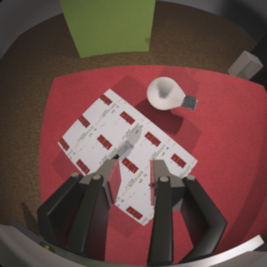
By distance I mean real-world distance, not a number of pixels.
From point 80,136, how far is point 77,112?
0.07m

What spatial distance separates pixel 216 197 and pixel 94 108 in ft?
0.93

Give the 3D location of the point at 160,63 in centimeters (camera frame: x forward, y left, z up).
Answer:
(121.7, -28.9, 80.3)

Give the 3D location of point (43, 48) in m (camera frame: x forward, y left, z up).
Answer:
(1.479, 1.769, 1.582)

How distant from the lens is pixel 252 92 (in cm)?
24.3

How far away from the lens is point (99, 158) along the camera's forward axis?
0.17 meters

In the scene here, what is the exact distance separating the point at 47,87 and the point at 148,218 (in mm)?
1662

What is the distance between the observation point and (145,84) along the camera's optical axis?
24.4 centimetres

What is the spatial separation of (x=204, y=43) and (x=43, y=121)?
2299mm

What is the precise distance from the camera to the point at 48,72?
4.149ft

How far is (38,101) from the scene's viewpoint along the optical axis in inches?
44.91

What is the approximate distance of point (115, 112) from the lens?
193 millimetres

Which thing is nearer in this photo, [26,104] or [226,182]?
[226,182]

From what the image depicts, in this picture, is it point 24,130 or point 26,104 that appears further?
point 26,104

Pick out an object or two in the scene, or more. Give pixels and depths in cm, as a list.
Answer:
- bolt (124, 149): 16.6 cm
- book (110, 137): 18.3 cm
- bulb (169, 95): 17.7 cm

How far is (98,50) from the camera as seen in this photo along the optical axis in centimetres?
121.0

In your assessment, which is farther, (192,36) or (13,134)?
(192,36)

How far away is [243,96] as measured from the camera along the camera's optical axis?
23.7cm
